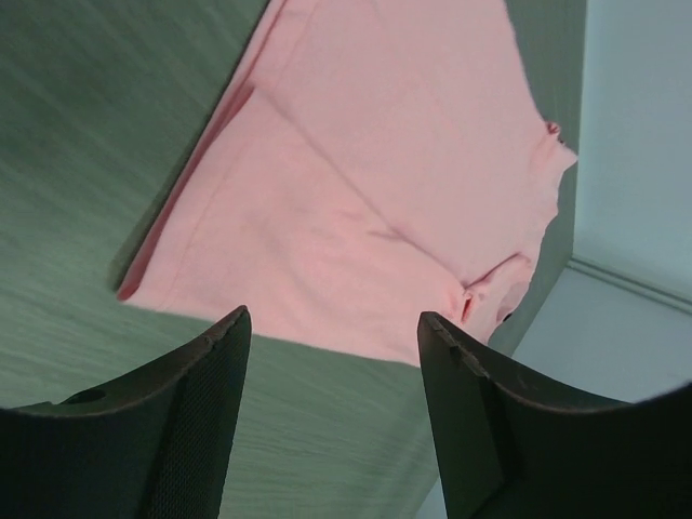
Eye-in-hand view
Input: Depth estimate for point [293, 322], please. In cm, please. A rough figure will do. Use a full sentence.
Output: The camera sees point [293, 322] at a depth of 31 cm.
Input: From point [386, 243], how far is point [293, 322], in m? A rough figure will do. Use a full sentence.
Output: As the crow flies, point [386, 243] to point [293, 322] is 0.11 m.
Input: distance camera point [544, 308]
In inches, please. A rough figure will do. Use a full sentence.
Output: Seen from the camera, point [544, 308] lies at a depth of 37 in.
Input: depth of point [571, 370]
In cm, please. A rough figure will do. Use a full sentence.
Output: Relative to the camera, point [571, 370] sits at a depth of 88 cm.
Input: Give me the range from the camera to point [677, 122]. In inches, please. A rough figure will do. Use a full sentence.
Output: The distance from the camera to point [677, 122] is 22 in.
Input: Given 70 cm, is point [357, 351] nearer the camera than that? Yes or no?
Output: yes
